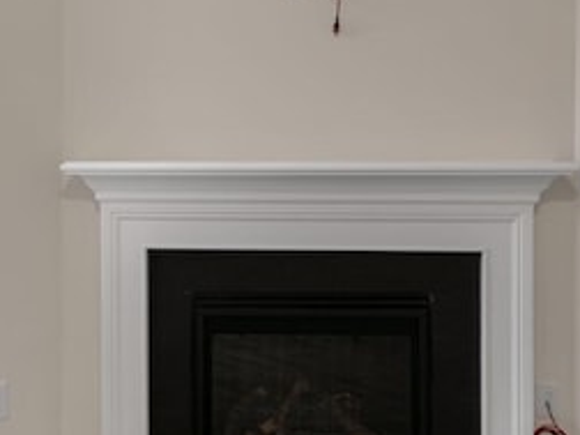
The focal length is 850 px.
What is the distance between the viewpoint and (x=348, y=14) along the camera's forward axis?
9.07 ft

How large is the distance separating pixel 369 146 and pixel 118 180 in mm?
815

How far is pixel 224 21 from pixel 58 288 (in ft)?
3.42

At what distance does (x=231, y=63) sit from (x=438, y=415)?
4.33ft

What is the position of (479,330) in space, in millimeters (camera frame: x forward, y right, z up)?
(2757, 599, -359)

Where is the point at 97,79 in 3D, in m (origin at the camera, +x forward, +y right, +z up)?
(2.81, -0.64, 0.46)

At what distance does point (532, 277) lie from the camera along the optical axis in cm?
273

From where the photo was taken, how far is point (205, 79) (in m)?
2.78

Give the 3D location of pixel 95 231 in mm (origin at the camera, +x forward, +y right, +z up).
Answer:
(2815, -652, -46)

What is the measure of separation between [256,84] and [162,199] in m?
0.48

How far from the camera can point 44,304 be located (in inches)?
110

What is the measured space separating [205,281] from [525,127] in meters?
1.14

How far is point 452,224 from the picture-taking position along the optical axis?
8.94 ft

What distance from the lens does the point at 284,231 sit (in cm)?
274

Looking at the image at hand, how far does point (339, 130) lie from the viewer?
2.77 meters

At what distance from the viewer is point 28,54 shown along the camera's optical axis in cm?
272

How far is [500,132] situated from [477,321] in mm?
604

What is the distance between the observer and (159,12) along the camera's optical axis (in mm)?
2787
